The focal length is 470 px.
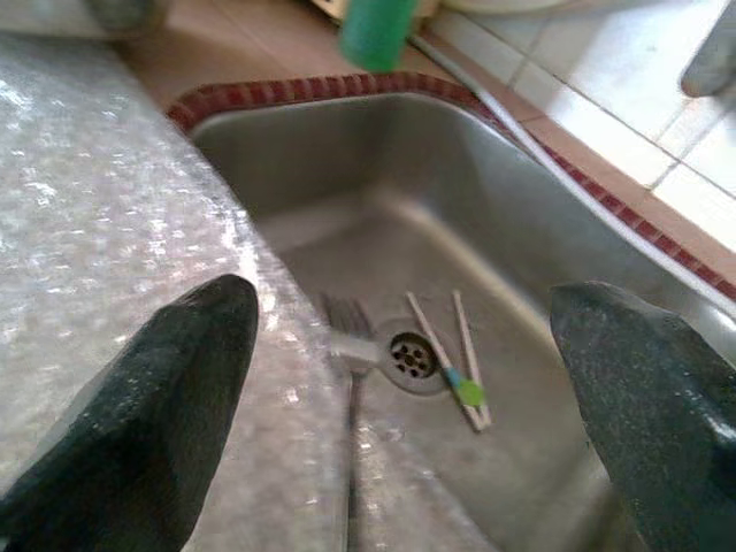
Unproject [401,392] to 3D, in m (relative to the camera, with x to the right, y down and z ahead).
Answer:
(0.030, 0.106, 0.401)

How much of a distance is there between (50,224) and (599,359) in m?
0.20

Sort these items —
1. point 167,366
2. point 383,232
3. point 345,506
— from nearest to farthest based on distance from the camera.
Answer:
point 167,366 → point 345,506 → point 383,232

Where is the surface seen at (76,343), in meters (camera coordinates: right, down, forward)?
(-0.097, 0.024, 0.154)

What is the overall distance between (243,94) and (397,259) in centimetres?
23.4

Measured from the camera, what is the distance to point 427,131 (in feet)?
1.54

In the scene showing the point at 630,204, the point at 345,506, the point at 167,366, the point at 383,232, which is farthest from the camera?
the point at 383,232

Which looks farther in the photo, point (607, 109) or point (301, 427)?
point (607, 109)

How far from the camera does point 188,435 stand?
67mm

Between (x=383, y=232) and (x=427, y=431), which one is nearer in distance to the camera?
(x=427, y=431)

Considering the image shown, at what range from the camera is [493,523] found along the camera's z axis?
1.141ft

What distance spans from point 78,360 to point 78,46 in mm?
212

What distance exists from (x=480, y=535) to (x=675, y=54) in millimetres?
434

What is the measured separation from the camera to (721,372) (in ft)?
0.21

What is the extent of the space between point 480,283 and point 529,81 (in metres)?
0.22

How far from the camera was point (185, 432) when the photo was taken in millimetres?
66

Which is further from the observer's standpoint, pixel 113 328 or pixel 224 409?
pixel 113 328

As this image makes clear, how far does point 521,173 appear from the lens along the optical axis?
0.44m

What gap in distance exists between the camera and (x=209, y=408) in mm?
74

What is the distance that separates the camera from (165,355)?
65mm

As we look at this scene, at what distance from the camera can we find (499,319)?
477mm

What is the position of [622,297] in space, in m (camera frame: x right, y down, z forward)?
(0.047, 0.005, 0.085)

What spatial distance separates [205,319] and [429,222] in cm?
45.9
